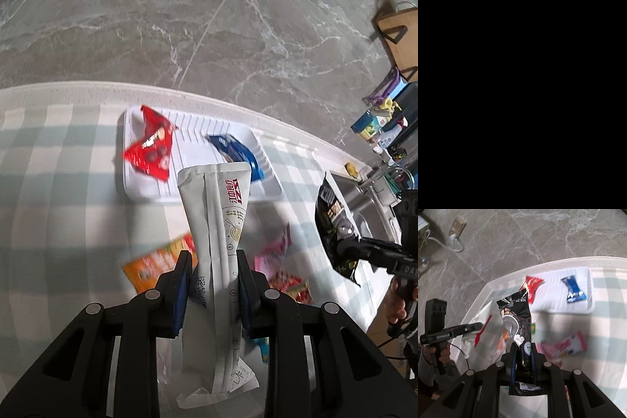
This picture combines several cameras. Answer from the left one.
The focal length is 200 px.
The distance between the lens and the white tray at x=192, y=146 is 35 centimetres.
From the lens, the surface at x=207, y=138 is about 38 centimetres away.
For the orange packet at x=153, y=264 versus the long white packet at x=218, y=231, closer to the camera is the long white packet.
Depth-wise, the surface at x=285, y=107 exceeds the blue packet at x=237, y=152 by 8 centimetres.
The surface at x=117, y=84 sits 27 centimetres from the camera.
Of the surface at x=362, y=223 and the red packet at x=150, y=151, the one in front from the camera's view is the red packet at x=150, y=151.
The checked tablecloth at x=41, y=209 is at a depth of 18 centimetres.
